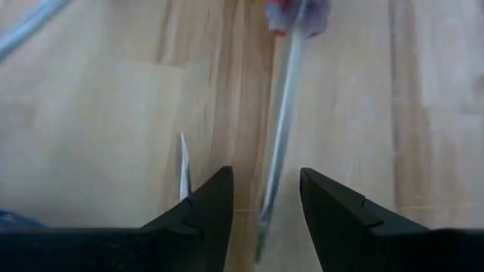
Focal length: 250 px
Q: how much do we shift the wrist sideways to center the fingers on the screwdriver shaft @ (279, 143)
A: Just about 0.6 centimeters to the right.
Q: How much more must the gripper move forward for its fingers to be level with the screwdriver shaft @ (279, 143)?
A: 1.6 centimeters.
